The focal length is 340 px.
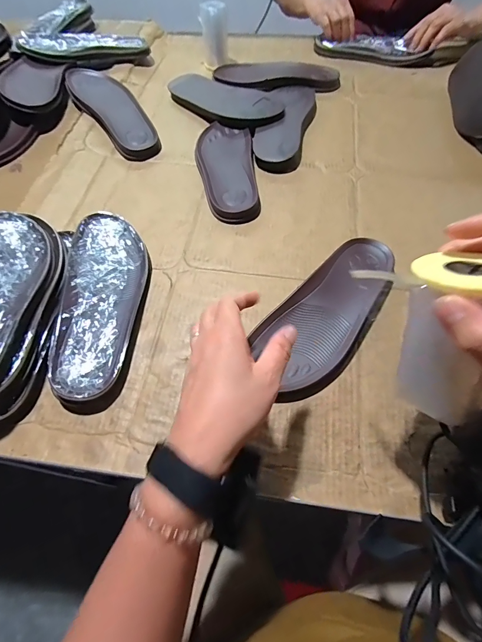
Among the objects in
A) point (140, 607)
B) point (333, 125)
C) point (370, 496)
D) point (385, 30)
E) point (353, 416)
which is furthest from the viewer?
point (385, 30)

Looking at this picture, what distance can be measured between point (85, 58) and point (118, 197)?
39.8 cm

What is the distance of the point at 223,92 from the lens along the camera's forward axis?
0.641 m

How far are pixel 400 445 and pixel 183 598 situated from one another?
238mm

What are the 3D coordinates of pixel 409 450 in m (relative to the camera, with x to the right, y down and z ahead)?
(0.168, 0.129, 0.334)

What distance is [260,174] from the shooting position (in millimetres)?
555

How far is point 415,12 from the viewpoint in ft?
2.803

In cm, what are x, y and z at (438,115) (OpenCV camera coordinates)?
(37.4, -38.8, 63.4)

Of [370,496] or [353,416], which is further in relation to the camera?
[353,416]

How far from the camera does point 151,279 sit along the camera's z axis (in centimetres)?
44.2

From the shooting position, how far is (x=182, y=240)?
0.482 metres

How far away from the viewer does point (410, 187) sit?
52.6 centimetres

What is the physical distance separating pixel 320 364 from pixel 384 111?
0.560m

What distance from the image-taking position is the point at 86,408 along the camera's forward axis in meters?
0.360

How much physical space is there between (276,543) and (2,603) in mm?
734

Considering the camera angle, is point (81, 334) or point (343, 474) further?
point (81, 334)

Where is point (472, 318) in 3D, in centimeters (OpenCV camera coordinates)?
(12.9, -0.1, 18.7)

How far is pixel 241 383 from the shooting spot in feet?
0.762

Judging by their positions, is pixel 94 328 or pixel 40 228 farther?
pixel 40 228

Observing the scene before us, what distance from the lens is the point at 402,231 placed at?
1.563 ft

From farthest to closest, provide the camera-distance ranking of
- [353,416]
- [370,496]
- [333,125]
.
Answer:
1. [333,125]
2. [353,416]
3. [370,496]

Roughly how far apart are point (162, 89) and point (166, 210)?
35.3 cm

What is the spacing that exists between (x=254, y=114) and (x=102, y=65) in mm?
381
